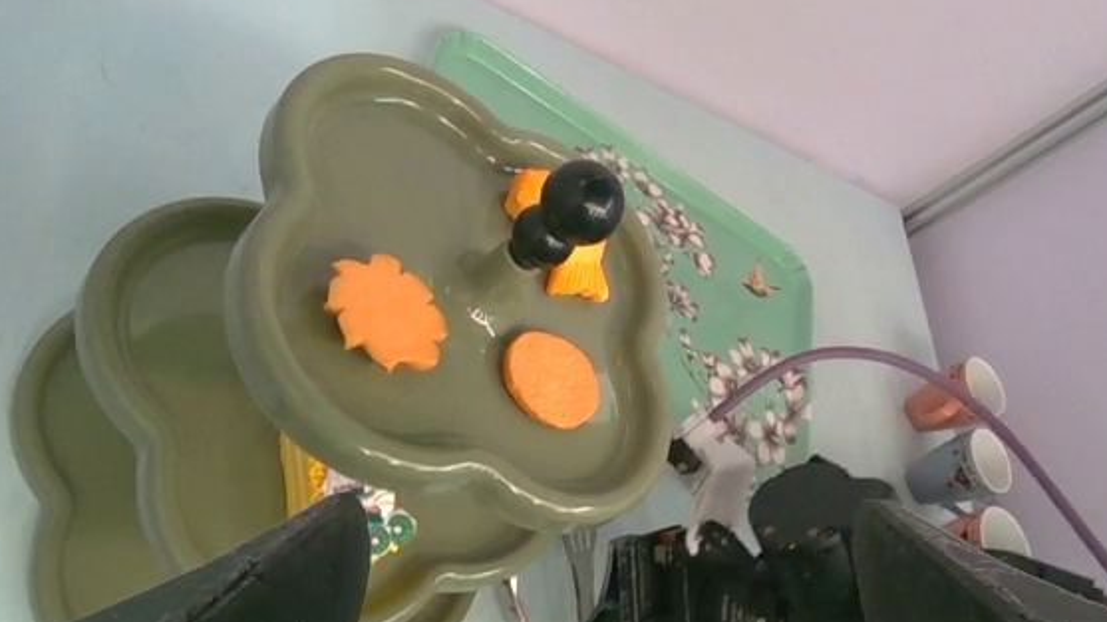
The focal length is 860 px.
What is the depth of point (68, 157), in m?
0.513
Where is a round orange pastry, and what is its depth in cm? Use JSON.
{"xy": [549, 372], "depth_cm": 34.0}
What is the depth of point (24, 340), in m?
0.464
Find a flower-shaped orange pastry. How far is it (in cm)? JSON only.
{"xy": [378, 303], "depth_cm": 29.0}
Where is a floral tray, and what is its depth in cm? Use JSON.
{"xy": [736, 279], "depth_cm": 86.0}
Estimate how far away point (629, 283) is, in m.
0.396
